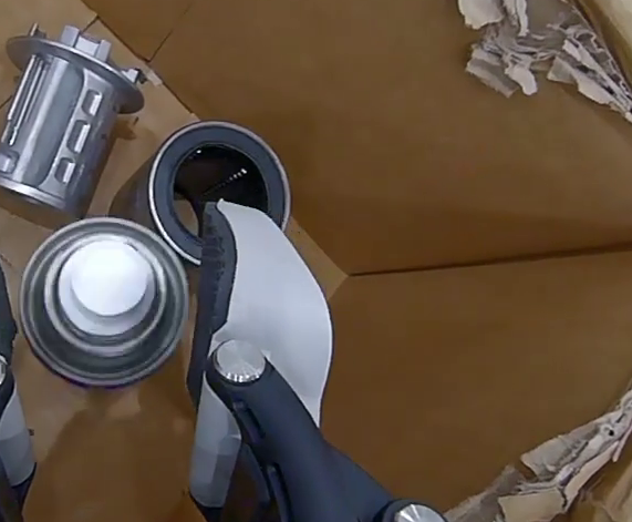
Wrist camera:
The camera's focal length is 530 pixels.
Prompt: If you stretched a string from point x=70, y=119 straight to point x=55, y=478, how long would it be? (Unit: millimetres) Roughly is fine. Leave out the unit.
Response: 142

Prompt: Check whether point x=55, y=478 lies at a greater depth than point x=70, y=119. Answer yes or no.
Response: Yes

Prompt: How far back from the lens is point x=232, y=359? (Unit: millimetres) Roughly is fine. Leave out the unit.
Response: 86

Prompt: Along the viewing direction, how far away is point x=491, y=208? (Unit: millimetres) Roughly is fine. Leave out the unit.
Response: 199

